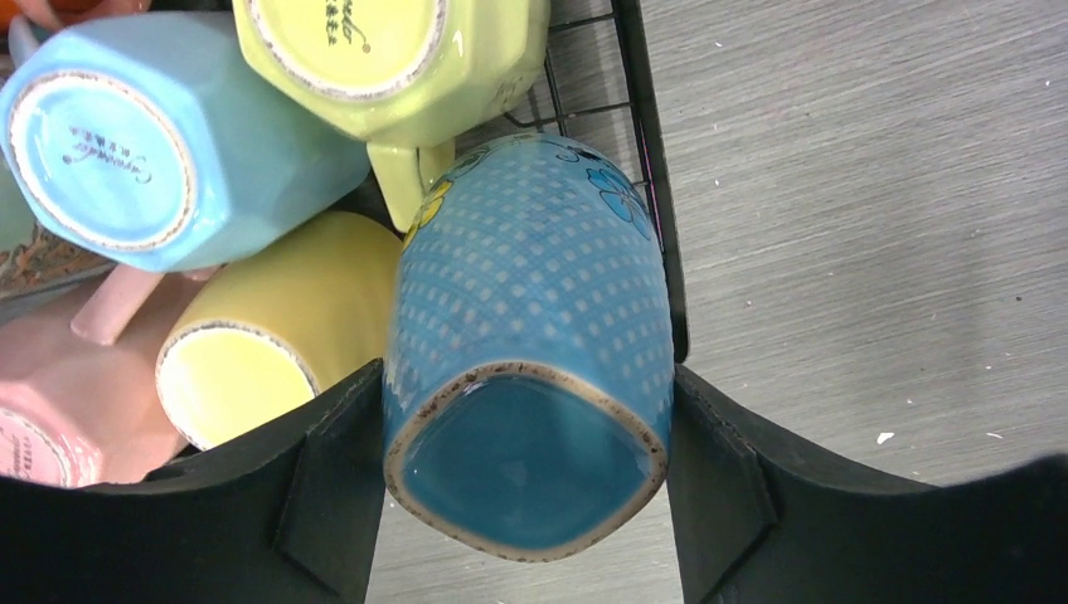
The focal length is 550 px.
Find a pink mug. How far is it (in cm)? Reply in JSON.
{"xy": [87, 430], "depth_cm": 18.0}
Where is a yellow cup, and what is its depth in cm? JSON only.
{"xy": [284, 324], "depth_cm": 17.5}
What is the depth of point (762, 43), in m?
0.245
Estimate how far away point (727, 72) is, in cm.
25.1
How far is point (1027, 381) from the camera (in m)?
0.312
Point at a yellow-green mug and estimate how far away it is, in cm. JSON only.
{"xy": [406, 68], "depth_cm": 12.7}
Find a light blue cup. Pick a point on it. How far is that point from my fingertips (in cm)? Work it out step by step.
Where the fingertips would meet: pixel (524, 370), depth ≈ 14.9 cm
Light blue cup: pixel (532, 365), depth ≈ 9.4 cm
Forward = object depth - fingertip depth = 9.4 - 14.9 = -5.5 cm
Right of the fingertips ≈ 0.2 cm
Down from the fingertips ≈ -0.7 cm
Straight-line distance = sqrt(forward^2 + right^2 + down^2) = sqrt((-5.5)^2 + 0.2^2 + (-0.7)^2) = 5.5 cm
